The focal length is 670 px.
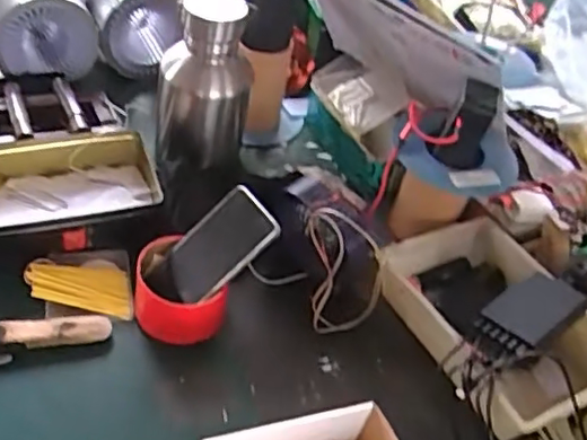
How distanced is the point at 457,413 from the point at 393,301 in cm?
14.0

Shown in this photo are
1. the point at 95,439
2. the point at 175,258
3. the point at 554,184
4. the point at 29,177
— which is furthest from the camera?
the point at 554,184

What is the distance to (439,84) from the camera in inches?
35.86

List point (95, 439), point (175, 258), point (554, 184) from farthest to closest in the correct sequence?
1. point (554, 184)
2. point (175, 258)
3. point (95, 439)

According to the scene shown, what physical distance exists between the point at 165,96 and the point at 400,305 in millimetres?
406

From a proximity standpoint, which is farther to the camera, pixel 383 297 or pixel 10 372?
pixel 383 297

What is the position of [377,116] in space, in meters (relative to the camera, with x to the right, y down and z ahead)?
(0.114, -0.146, 0.958)

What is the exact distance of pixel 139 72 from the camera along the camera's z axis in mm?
1046

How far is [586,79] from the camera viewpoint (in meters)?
1.245

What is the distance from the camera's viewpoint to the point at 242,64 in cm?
85.7

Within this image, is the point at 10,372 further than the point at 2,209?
No

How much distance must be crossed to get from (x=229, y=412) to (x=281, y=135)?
1.546ft

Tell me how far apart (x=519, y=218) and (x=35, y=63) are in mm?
725

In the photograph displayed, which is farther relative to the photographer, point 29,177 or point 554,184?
point 554,184

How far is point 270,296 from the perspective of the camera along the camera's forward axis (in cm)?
84.9

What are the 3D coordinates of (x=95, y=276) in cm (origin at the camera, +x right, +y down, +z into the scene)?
(-23.1, 6.6, 75.2)

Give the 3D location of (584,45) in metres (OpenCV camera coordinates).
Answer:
(0.526, -0.322, 1.286)

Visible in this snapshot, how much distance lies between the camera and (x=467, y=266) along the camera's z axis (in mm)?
875

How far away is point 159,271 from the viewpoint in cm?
77.2

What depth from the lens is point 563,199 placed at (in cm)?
92.7

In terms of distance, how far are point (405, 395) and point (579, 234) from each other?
0.332 metres

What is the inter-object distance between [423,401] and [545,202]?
0.306 metres

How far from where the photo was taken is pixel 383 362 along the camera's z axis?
2.532 ft
